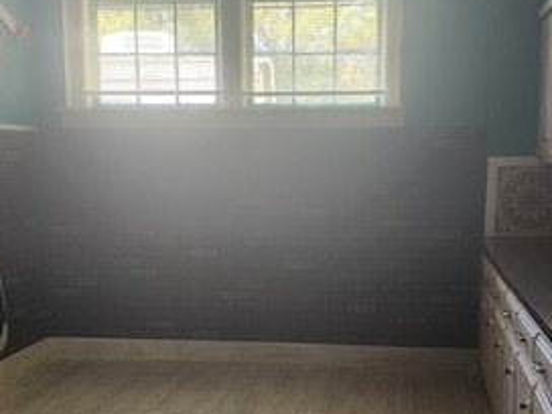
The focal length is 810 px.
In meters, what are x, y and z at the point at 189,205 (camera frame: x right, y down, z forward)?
(-0.53, 0.00, 5.07)

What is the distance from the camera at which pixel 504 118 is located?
4.81 m

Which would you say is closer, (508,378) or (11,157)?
(508,378)

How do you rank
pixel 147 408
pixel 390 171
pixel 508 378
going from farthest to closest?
1. pixel 390 171
2. pixel 147 408
3. pixel 508 378

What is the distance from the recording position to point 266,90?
508cm

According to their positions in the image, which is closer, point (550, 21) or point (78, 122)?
point (550, 21)

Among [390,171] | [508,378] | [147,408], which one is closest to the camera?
[508,378]

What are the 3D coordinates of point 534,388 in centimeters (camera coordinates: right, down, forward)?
(79, 55, 241)

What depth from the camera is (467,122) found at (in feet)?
15.9

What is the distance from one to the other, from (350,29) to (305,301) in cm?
166

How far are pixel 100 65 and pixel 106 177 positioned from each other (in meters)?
0.71

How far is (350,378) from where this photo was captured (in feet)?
15.4

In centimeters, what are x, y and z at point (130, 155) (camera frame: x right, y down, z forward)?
(-90, -31, 512)

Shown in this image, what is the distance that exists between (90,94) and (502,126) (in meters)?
2.53

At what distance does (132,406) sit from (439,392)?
1.66m

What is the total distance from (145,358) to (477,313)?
2.11 m

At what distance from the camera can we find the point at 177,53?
5164mm

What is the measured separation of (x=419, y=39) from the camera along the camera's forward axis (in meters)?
4.89

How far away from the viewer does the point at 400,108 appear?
4892 mm

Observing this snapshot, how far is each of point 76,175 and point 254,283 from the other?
130 centimetres

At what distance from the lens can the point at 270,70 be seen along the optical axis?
508cm

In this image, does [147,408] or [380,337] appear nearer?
[147,408]

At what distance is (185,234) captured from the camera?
5090 mm
